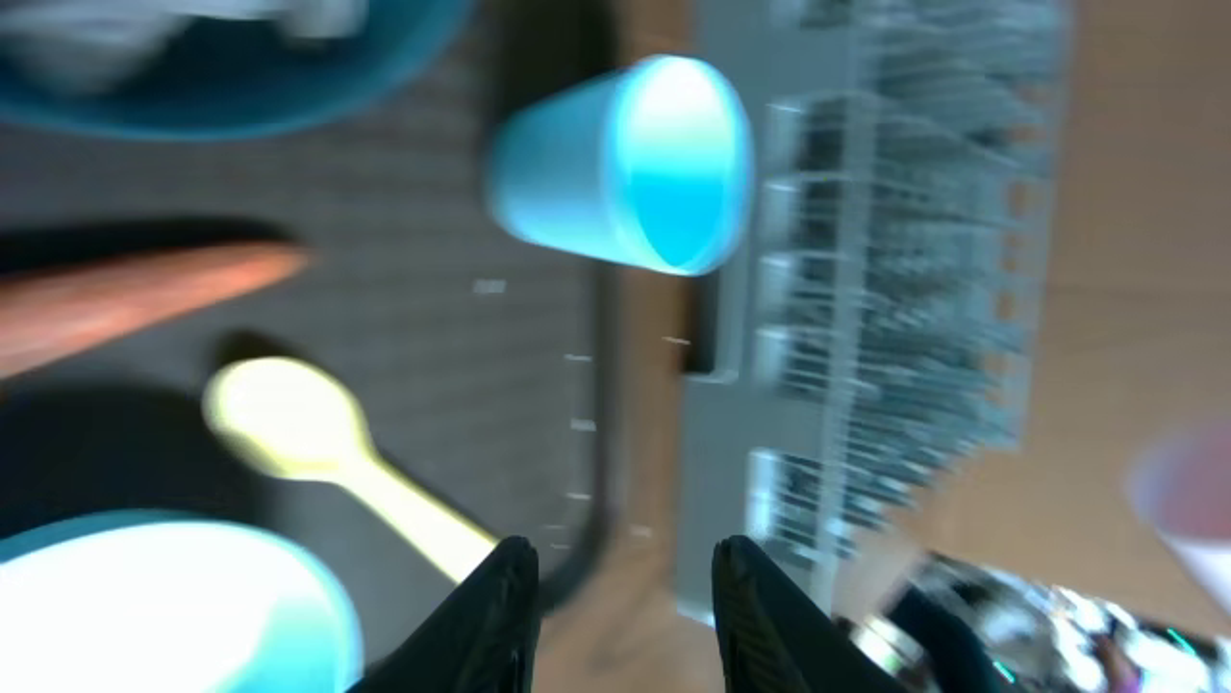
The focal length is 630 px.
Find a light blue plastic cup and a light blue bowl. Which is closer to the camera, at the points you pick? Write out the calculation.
Light blue plastic cup: at (597, 212), depth ≈ 21.4 cm
Light blue bowl: at (233, 87), depth ≈ 16.9 cm
Depths: 16.9 < 21.4
Closer: light blue bowl
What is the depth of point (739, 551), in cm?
8.8
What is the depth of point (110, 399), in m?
0.178
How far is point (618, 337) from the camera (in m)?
0.334
